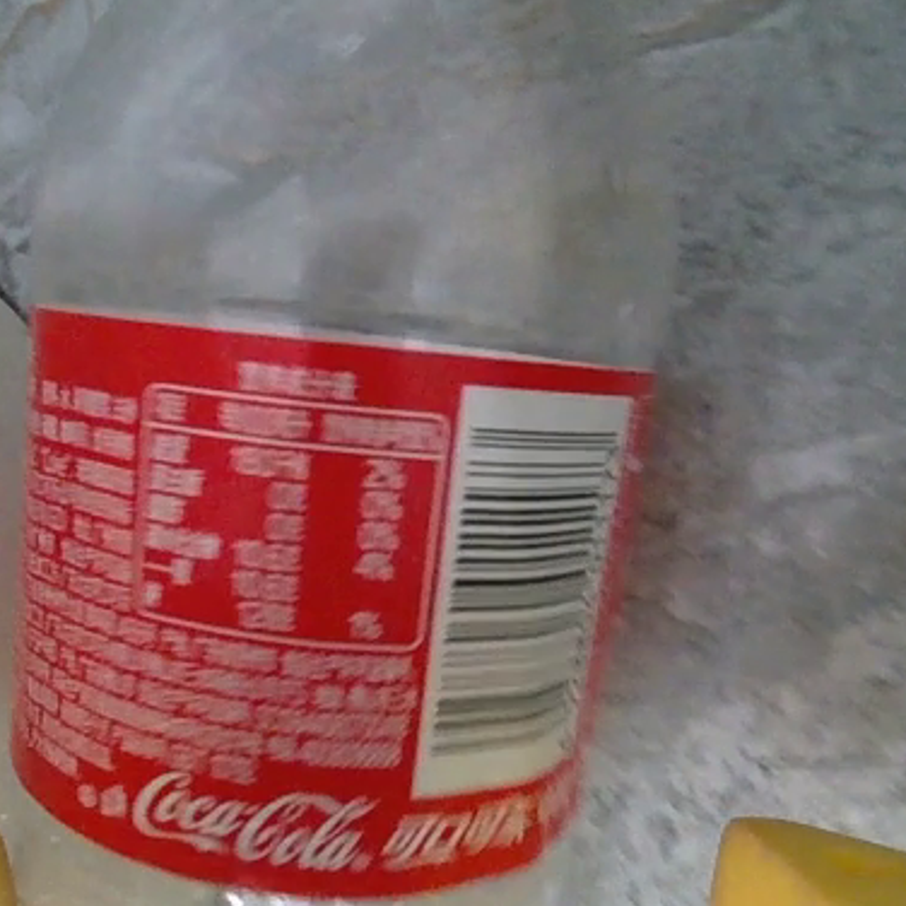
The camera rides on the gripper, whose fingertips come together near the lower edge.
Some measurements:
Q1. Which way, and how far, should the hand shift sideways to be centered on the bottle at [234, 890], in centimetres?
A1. Left 1.2 cm.

